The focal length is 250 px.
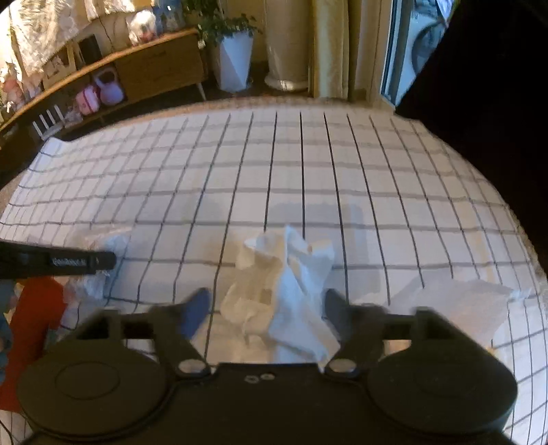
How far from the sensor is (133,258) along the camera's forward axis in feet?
0.774

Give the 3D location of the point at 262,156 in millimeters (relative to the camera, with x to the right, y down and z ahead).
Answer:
(-9, -96, 309)

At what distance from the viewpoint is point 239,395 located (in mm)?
47

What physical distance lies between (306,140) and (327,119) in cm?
7.0

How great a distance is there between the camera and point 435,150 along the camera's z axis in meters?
0.310

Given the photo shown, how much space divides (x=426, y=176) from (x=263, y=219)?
0.216 m

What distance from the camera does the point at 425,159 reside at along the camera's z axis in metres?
0.297

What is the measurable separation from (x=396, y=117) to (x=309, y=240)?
0.294m

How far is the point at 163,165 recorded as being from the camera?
31.8 centimetres

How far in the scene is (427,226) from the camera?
0.772ft

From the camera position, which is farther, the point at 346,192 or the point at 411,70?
the point at 411,70

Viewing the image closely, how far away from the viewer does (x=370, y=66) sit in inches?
42.75

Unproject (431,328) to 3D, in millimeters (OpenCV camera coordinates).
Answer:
(57, 33, 73)

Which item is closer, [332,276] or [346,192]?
[332,276]

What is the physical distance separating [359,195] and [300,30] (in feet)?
4.438

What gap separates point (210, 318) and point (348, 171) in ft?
0.721

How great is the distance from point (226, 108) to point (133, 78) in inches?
49.27

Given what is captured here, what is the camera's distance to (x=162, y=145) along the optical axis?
348 mm

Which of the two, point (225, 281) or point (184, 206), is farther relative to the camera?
point (184, 206)

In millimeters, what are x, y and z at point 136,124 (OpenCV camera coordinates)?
(-251, -207, 405)

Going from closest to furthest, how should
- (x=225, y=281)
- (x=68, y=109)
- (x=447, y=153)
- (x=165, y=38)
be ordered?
(x=225, y=281)
(x=447, y=153)
(x=165, y=38)
(x=68, y=109)

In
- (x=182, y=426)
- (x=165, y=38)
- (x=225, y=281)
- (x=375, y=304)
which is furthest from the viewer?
(x=165, y=38)

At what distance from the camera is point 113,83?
113.2 centimetres
